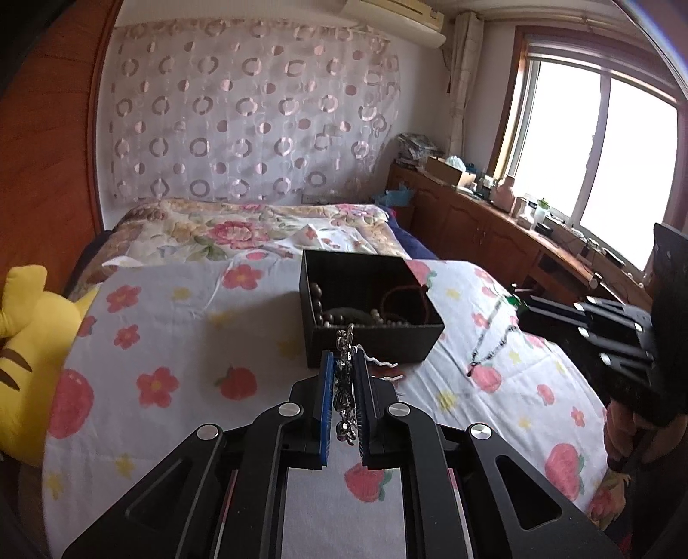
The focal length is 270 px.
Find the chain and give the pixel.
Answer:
(490, 340)

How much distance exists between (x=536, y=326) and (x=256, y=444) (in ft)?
0.563

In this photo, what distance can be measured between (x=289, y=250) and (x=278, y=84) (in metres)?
1.456

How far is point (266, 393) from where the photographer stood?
21.0 cm

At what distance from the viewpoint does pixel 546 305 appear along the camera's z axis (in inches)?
5.86

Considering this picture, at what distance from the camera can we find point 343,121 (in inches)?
68.90

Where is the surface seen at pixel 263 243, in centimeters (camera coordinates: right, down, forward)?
(-30.9, -19.0, 98.0)

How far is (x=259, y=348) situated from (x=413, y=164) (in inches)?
84.47

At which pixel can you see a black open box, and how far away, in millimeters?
(327, 340), 218 millimeters

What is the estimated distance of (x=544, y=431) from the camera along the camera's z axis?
20.5 cm

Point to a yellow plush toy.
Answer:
[30,327]

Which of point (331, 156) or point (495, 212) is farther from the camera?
point (331, 156)

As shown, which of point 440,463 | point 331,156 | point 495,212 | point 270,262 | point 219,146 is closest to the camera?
point 440,463

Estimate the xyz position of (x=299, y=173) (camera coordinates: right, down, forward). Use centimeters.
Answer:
(-35.3, -94.1, 192.2)

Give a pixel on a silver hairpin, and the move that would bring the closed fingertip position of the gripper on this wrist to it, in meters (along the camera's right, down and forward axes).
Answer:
(344, 387), offset (0.001, 0.009, -0.013)

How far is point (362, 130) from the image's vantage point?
1.833 meters

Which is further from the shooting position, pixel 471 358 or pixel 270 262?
pixel 270 262

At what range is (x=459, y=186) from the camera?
5.256 ft

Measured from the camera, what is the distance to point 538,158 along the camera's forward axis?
4.505ft

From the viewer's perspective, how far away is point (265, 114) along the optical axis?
1.536 m

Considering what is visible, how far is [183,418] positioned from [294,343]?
133 millimetres

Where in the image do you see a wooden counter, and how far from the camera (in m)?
(495, 224), 1.319 m
